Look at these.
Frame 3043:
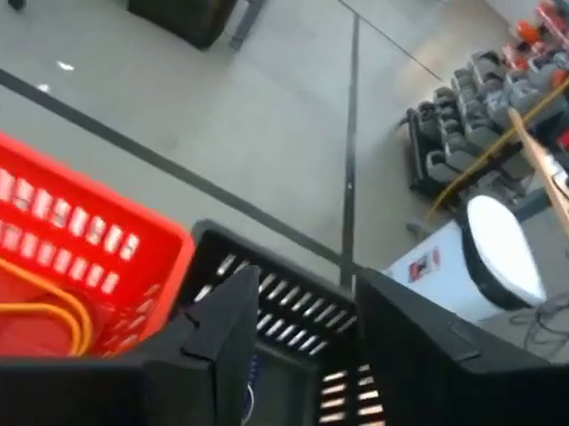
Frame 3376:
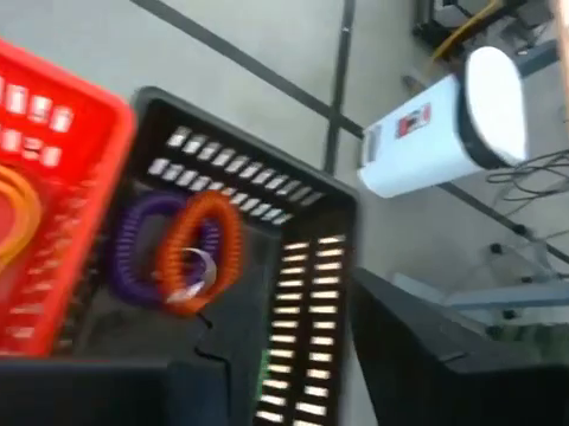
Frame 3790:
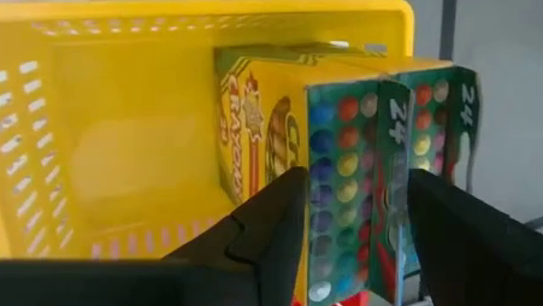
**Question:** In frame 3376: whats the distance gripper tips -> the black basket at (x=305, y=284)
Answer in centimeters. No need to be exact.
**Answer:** 8 cm

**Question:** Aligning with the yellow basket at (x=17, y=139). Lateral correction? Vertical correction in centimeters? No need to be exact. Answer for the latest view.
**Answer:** 11 cm left, 1 cm up

